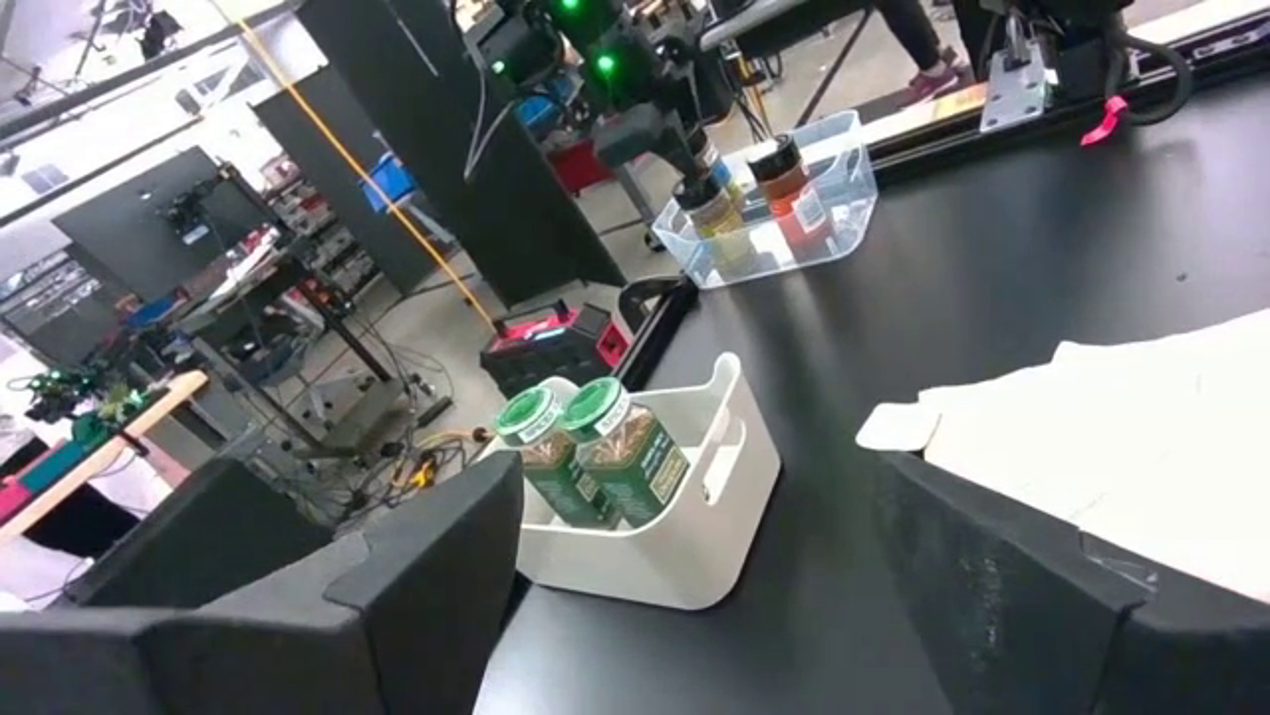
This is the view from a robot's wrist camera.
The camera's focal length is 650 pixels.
Q: Please work out how wide the small spice jar at pixel (778, 167) is. (Unit: centimeters) Number only.
A: 4
Q: Please estimate the real-world length of the small spice jar at pixel (778, 167), taking its longest visible dimension. (Unit: centimeters) Number only.
A: 10
Q: The small spice jar at pixel (778, 167) — depth in centimeters? Number only.
A: 56
